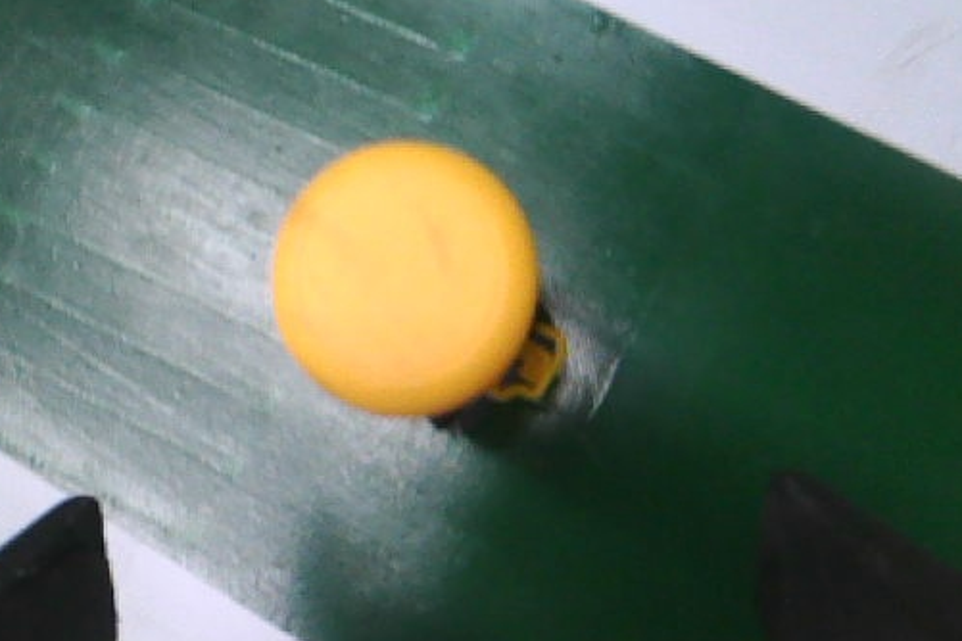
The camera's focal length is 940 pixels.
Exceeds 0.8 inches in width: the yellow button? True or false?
true
